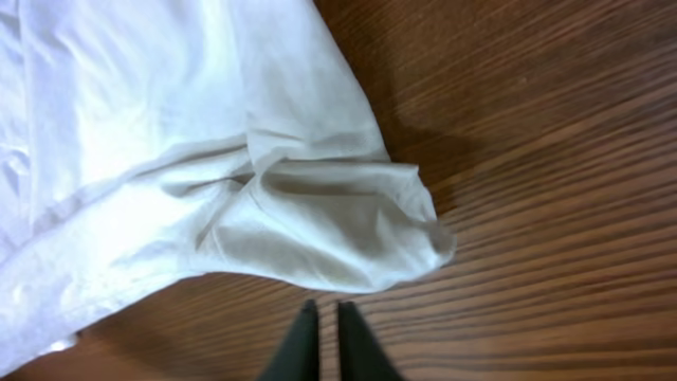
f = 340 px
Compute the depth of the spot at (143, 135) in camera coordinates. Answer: 9.3in.
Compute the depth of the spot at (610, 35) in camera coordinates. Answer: 4.8in.
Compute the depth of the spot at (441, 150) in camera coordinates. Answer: 6.5in.
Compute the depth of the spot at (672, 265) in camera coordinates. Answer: 5.9in.
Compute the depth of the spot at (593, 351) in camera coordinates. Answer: 7.2in.
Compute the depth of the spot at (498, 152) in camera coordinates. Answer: 6.1in.
